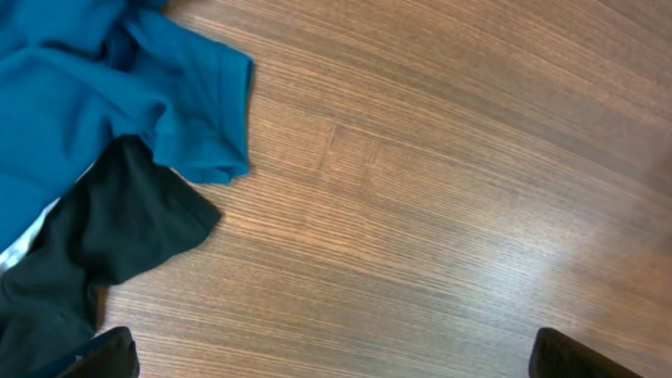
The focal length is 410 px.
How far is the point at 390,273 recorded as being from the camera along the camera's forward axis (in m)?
0.326

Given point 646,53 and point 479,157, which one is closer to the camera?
point 479,157

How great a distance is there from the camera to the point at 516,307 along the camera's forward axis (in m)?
0.353

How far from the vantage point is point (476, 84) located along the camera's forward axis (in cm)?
34.1

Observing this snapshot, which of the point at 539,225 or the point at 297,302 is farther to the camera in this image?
the point at 539,225

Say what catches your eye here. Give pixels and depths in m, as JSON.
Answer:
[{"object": "deep-blue garment", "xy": [48, 91], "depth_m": 0.244}]

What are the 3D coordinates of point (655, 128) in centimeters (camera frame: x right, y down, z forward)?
(30.3, -5.7, 38.3)

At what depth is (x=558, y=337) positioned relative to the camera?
3.34 inches

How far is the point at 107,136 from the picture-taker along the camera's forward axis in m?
0.247

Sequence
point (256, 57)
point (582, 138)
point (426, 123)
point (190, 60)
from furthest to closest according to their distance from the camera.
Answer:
1. point (582, 138)
2. point (426, 123)
3. point (256, 57)
4. point (190, 60)

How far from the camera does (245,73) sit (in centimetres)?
28.8

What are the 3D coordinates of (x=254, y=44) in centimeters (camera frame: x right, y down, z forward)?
(-6.0, -10.5, 30.2)

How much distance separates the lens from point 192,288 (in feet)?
0.961

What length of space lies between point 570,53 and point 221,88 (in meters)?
0.301

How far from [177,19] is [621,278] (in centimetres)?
44.0

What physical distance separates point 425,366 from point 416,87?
0.754ft

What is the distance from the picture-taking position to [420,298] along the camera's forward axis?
0.332 meters

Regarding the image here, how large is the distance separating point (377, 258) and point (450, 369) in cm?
11.9
